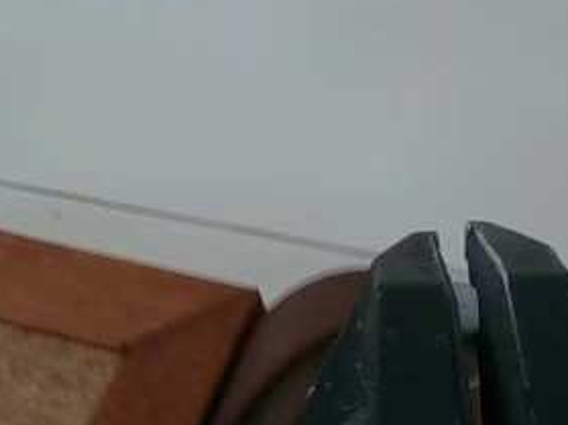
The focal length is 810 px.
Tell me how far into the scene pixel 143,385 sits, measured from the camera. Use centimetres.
Close to 14.5 centimetres.
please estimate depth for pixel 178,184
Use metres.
It's about 0.193 metres away.
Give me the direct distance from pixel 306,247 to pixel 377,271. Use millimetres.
I get 93 millimetres.
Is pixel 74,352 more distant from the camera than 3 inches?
yes
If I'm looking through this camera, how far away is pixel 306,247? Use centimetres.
I'd say 17.6 centimetres.
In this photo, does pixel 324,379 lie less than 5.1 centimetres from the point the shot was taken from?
no
